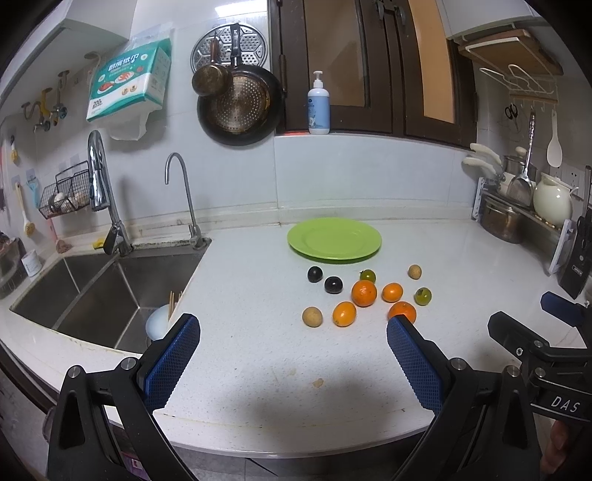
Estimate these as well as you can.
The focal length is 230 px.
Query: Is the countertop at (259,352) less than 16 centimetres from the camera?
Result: no
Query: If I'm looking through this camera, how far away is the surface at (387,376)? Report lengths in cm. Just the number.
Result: 22.2
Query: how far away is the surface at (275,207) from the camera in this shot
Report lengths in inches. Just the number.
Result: 24.8
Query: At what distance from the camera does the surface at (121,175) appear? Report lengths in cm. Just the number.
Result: 54.2
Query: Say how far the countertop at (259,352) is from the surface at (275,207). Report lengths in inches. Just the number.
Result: 17.3
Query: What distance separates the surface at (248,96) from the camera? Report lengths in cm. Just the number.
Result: 44.3
